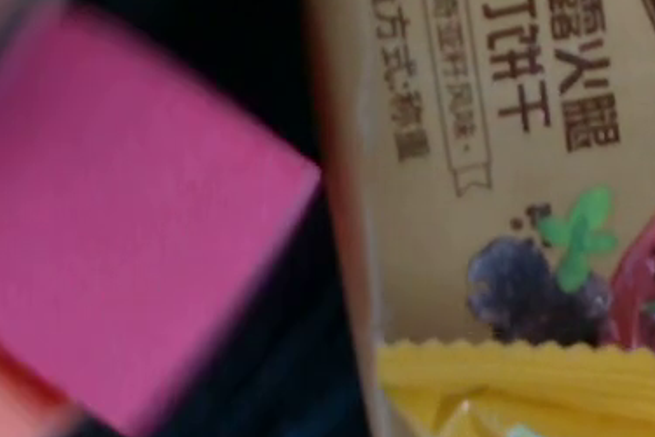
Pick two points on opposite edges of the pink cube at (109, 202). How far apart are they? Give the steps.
Actual size: about 3.8 cm
Endpoints: (8, 354), (194, 77)
Size in pixels = sqrt((194 - 8)^2 + (354 - 77)^2) = 334 px
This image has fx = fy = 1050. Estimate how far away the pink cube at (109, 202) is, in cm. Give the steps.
Depth = focal length * actual size / size in pixels = 1050 * 3.8 / 334 = 11.9 cm
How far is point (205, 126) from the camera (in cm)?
11.9
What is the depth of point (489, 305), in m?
0.132
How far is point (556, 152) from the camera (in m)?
0.127
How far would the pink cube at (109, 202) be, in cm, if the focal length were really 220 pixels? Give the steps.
Depth = focal length * actual size / size in pixels = 220 * 3.8 / 334 = 2.5 cm
